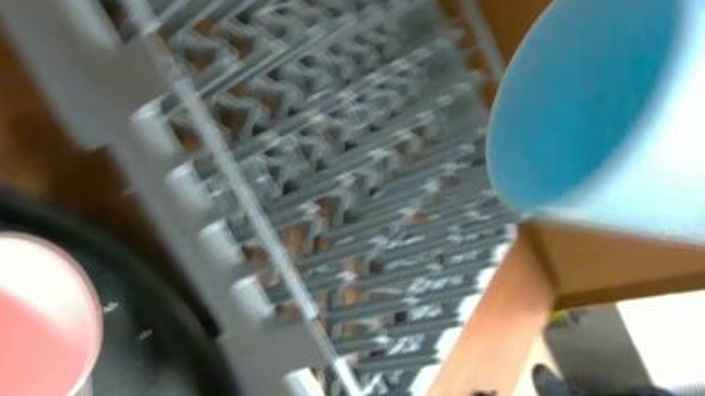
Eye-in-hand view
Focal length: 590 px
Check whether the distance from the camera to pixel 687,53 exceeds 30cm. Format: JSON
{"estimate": false}
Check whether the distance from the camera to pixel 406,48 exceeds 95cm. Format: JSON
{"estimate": false}
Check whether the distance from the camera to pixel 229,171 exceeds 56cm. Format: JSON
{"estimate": false}
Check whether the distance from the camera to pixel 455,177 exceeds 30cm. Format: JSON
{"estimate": true}
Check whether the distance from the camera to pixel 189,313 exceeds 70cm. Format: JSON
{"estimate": false}
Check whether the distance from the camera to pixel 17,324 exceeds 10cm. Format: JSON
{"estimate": true}
